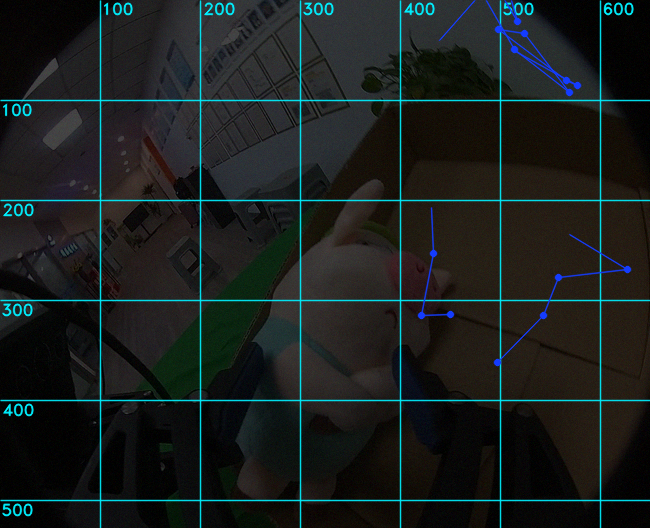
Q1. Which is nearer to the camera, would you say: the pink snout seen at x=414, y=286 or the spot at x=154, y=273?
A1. The pink snout seen at x=414, y=286.

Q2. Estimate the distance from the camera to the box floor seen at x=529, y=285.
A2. 13.5 centimetres.

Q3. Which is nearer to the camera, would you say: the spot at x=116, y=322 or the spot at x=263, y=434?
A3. The spot at x=263, y=434.

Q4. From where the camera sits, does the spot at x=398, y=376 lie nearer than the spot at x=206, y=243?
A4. Yes.

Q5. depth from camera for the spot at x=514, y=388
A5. 11.2 centimetres.

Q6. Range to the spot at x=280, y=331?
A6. 12.1 centimetres.

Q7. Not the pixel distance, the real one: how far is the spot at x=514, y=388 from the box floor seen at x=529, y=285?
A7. 7.3 centimetres.

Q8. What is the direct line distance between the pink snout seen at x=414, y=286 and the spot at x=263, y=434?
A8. 10.5 centimetres.

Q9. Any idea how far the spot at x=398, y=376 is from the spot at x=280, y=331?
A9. 6.0 centimetres.

